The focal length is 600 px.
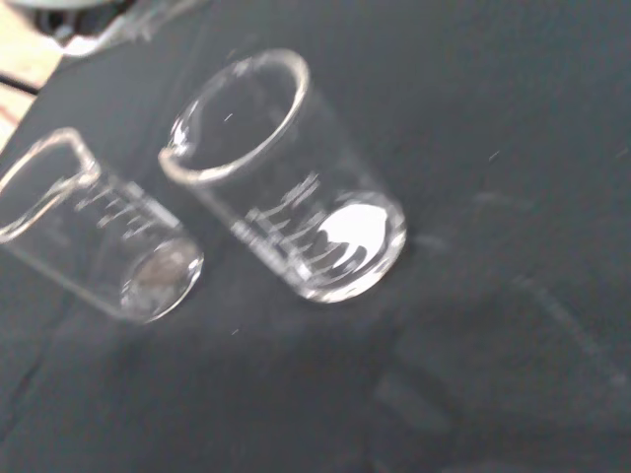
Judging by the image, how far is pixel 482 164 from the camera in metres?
0.28

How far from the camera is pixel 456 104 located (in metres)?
0.32

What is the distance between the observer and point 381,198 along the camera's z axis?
27.4 cm

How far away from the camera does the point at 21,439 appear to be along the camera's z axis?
1.112ft

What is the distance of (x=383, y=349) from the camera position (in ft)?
0.82

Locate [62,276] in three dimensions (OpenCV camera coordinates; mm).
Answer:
(-130, 20, 309)

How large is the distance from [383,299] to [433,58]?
158 mm

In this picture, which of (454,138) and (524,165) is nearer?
(524,165)

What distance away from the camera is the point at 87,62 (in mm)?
642

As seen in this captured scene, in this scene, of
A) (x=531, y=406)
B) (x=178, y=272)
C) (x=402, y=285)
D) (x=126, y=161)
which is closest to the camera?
(x=531, y=406)

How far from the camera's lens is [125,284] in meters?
0.35

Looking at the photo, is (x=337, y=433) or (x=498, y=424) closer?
(x=498, y=424)

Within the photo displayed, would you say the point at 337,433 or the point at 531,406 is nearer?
the point at 531,406

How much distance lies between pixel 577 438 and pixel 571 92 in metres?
0.16

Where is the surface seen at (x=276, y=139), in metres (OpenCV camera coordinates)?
(-0.015, -0.035, 0.213)

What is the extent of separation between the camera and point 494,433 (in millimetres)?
209

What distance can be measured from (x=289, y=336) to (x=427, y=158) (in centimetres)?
11.2

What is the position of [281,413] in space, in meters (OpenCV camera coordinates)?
(-0.016, 0.075, 0.258)

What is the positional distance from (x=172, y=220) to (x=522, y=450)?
9.15 inches

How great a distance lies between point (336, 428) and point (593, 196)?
138mm

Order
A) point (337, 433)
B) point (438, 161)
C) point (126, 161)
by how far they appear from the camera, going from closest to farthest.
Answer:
point (337, 433) < point (438, 161) < point (126, 161)

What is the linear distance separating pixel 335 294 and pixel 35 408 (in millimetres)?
198

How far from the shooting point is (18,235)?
28.0 cm
